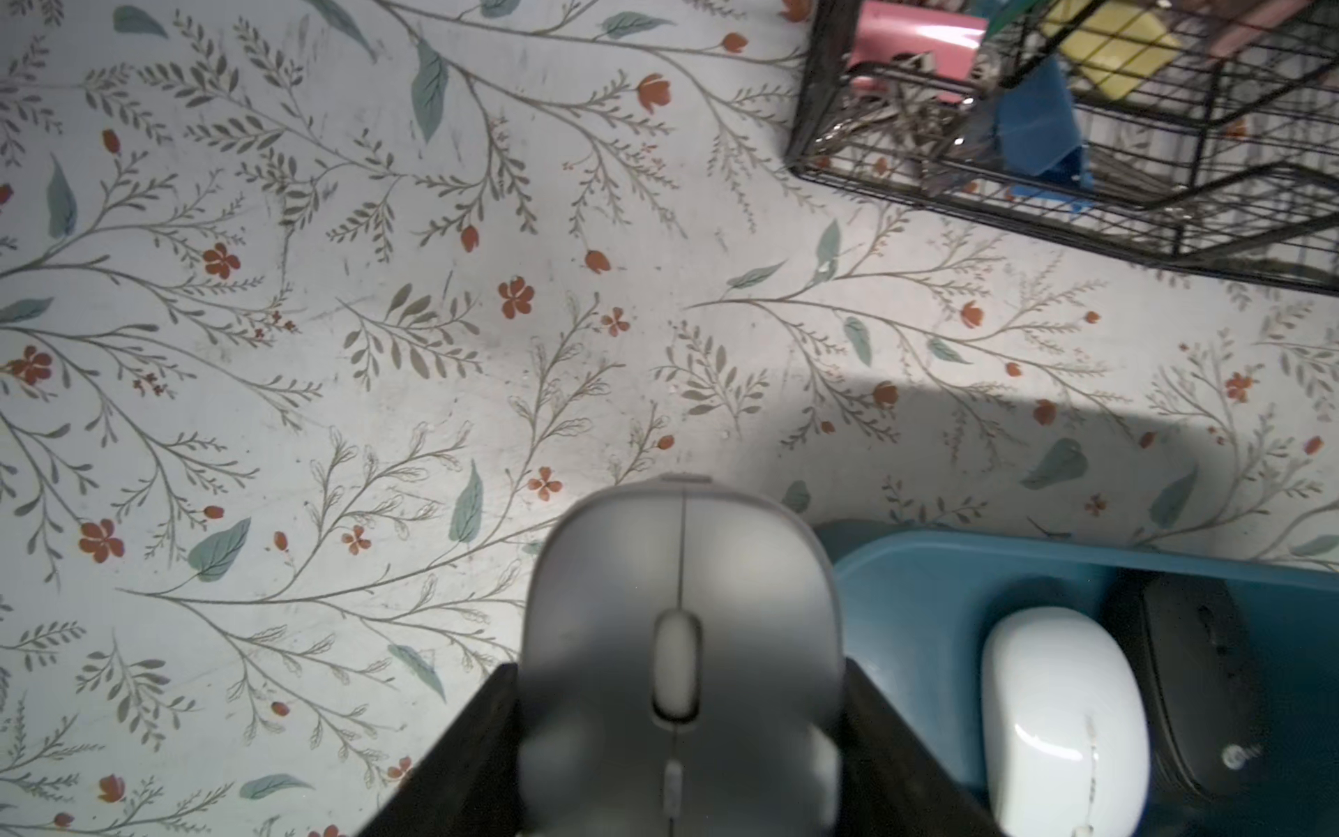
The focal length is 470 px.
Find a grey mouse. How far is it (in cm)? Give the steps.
Position in the image: (746, 699)
Opposite edges: (520, 657), (843, 657)
Apparent span = 843 - 520 = 323 px
Physical span ≈ 5.5 cm
Distance from the camera = focal length · physical span / apparent span = 470 · 5.5 / 323 = 8.0 cm
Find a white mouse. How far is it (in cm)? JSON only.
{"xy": [1062, 707], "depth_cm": 19.3}
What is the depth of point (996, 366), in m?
0.220
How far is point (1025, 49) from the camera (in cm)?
19.6
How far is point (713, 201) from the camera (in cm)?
21.3
